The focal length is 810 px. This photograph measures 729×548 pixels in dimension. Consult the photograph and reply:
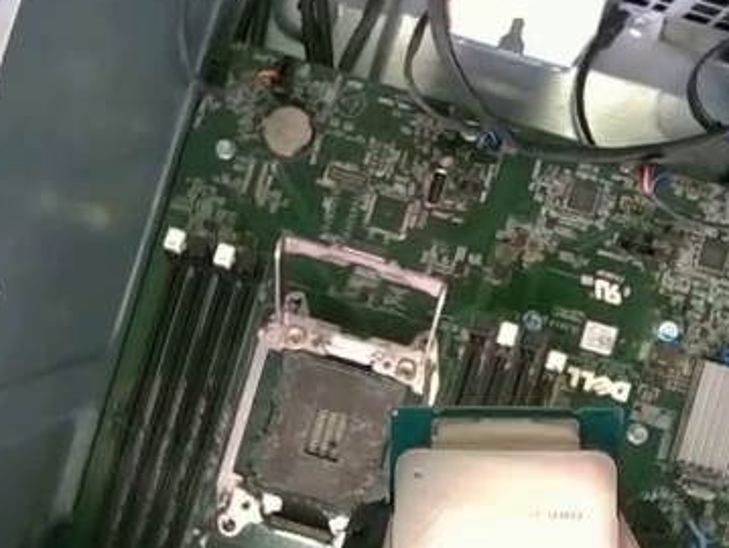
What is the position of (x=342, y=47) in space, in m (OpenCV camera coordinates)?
(-0.010, -0.098, 0.346)

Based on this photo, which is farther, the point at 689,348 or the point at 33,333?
the point at 689,348

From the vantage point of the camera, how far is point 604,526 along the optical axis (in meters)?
0.150

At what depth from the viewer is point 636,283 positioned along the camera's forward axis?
0.320 meters

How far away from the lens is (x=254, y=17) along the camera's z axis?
34.6 cm

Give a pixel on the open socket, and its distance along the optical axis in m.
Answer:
[323,421], 0.336 m

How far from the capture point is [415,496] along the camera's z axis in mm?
154

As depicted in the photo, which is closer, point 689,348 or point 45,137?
point 45,137

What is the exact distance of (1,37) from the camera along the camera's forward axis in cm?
19.1

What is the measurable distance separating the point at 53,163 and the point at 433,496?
16.2cm

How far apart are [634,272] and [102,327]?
21.1 centimetres

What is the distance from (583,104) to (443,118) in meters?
0.058

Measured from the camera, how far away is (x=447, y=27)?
0.250m

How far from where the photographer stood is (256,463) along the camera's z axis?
340mm

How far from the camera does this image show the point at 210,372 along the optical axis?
1.121 feet

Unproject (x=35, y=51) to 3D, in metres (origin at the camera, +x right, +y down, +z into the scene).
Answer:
(-0.087, -0.060, 0.221)

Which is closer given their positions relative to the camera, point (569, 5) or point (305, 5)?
point (569, 5)

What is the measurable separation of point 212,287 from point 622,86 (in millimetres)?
191
